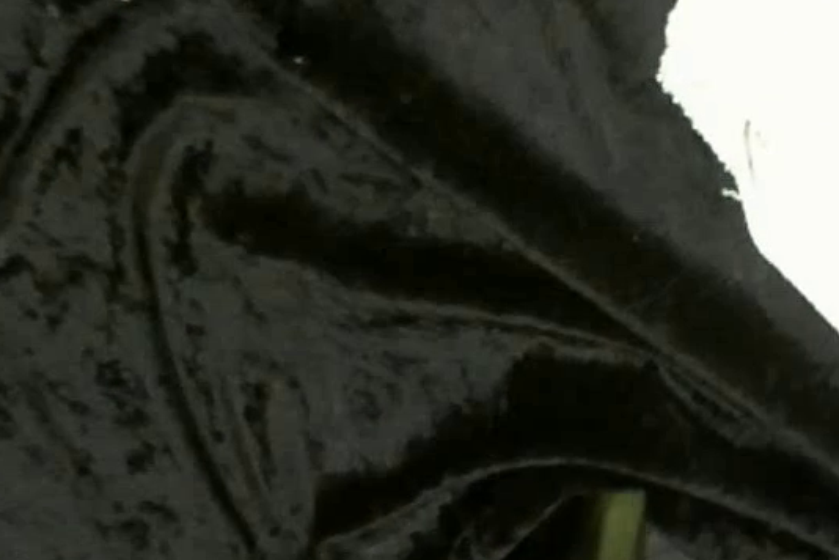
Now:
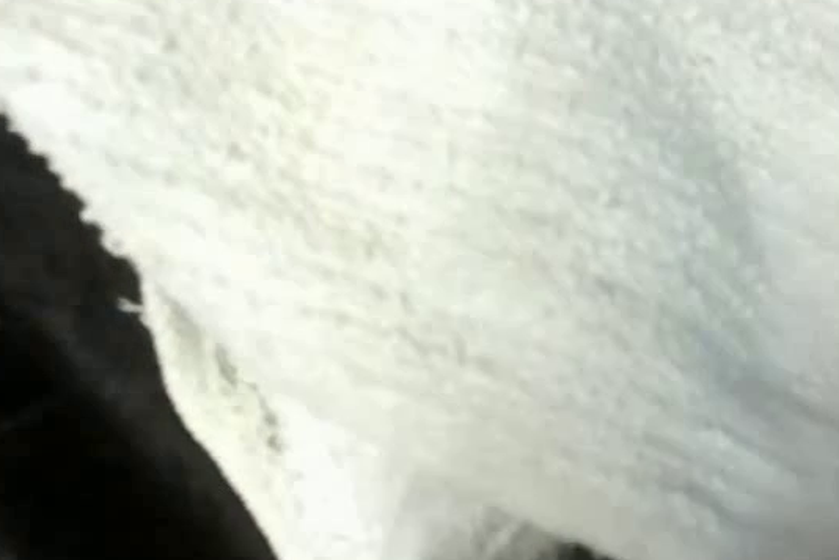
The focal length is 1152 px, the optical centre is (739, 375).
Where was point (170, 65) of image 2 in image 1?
[765, 46]
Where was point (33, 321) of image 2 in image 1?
[657, 231]
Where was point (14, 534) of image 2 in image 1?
[680, 340]
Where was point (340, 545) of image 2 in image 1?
out of view
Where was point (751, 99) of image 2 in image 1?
out of view
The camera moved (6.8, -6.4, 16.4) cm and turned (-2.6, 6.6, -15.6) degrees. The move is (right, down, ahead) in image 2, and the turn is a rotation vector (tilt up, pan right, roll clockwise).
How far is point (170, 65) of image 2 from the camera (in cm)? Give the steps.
In image 1: (765, 46)
Lens distortion: small
Without the rotation = (765, 46) rotated by (2.6, -6.6, 15.6) degrees = (729, -9)
Shift in x = 729 − 170 = 559 px
Pixels from centre = 729 − 739 = -10 px
Depth = (focal length × move right − pixels from centre × move ahead) ÷ shift = (1152 × 6.8 − (-10) × 16.4) ÷ 559 = (7833.6 − (-164)) ÷ 559 = 7997.6 ÷ 559 = 14.3 cm
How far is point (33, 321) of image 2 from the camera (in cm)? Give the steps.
In image 1: (657, 231)
Lens distortion: small
Without the rotation = (657, 231) rotated by (2.6, -6.6, 15.6) degrees = (573, 141)
Shift in x = 573 − 33 = 540 px
Pixels from centre = 573 − 739 = -166 px
Depth = (focal length × move right − pixels from centre × move ahead) ÷ shift = (1152 × 6.8 − (-166) × 16.4) ÷ 540 = (7833.6 − (-2722.4)) ÷ 540 = 10556 ÷ 540 = 19.5 cm
